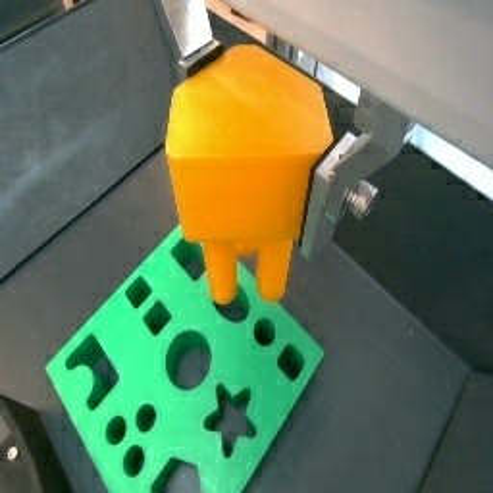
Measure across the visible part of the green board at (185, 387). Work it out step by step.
Physical size: about 23.5 cm
Edge pixels: (100, 307), (261, 459)
Size in the image = sqrt((261 - 100)^2 + (459 - 307)^2) = 221 px
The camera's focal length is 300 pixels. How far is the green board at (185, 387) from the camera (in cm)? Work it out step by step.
Distance from the camera = focal length * physical size / size in the image = 300 * 23.5 / 221 = 31.9 cm
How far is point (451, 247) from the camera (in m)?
0.334
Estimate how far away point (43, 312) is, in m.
0.429
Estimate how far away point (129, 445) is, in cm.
31.1
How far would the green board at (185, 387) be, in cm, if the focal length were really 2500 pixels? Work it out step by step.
Distance from the camera = focal length * physical size / size in the image = 2500 * 23.5 / 221 = 265.8 cm
